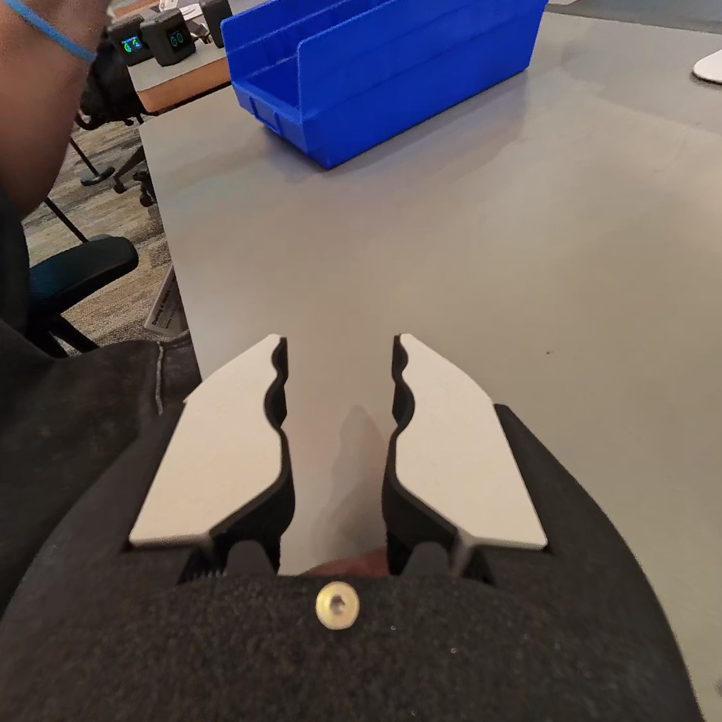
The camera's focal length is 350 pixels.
Question: In the actual world, the grey table near (511, 241) is how far from the blue wristband near (42, 27)? (Unit: inches)
Answer: About 16.2 inches

Question: What's the distance from my viewpoint to point (25, 264)? (Unit: inches)
Answer: About 13.5 inches

Question: Assess if the blue bin near (376, 61) is at a larger distance from the camera than the grey table near (511, 241).
Answer: Yes

Question: Next: point (179, 54) or the blue wristband near (42, 27), which is closer to the camera?
Answer: The blue wristband near (42, 27)

Question: What is the true 3D distance from point (244, 434) to point (558, 611)? (Unit: inches)
Answer: About 2.6 inches

Question: Give the depth of point (477, 310) relative to the camera. (Unit: inches)
Answer: About 8.8 inches

Question: Judge whether point (558, 611) lies more than 1 inch away from the camera.
Answer: Yes

